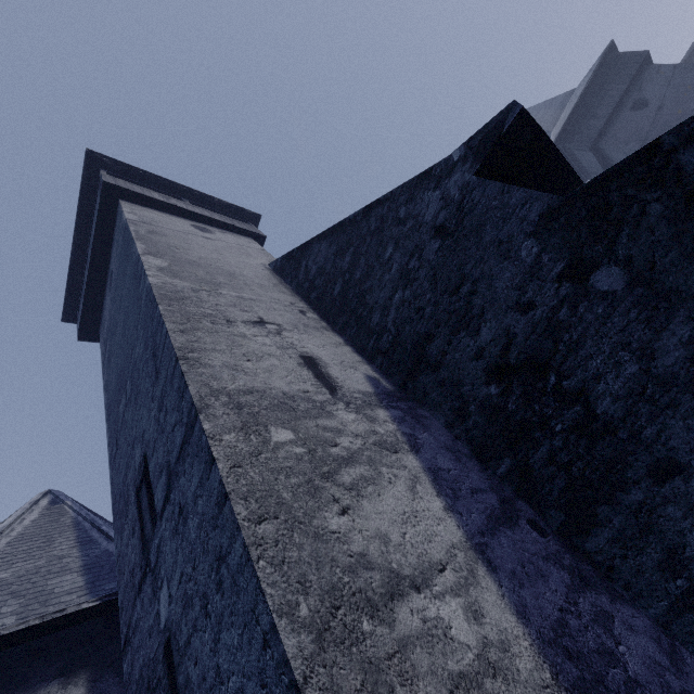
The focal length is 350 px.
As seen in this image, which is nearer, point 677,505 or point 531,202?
point 677,505

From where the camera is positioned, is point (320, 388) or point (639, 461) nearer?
point (639, 461)

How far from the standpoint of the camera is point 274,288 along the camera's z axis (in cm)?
593

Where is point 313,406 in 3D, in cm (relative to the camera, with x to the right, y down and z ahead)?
(-30, 53, 310)

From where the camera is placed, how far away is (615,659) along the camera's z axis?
196cm

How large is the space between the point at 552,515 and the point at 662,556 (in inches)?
26.7

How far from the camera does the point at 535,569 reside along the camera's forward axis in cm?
234

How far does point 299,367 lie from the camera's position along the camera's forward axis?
3.68m

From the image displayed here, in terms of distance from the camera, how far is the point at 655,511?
2.38 m

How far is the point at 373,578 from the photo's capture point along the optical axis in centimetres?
183

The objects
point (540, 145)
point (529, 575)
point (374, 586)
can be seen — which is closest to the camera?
point (374, 586)

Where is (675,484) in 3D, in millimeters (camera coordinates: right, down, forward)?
(2193, 917, 2320)

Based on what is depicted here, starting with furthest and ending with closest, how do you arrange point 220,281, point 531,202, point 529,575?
point 220,281
point 531,202
point 529,575

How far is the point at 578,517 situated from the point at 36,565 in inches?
286

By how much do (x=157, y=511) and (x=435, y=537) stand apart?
2.39 meters

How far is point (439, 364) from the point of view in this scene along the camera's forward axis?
381 cm

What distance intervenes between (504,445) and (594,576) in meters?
1.08

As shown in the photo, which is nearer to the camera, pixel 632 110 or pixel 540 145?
pixel 540 145

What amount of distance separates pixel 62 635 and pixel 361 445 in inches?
184

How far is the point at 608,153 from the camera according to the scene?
15.6 metres

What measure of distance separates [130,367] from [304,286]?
2.92 metres

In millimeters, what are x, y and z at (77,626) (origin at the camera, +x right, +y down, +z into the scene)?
(-3367, 3489, 4336)

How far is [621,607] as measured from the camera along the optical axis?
7.68ft
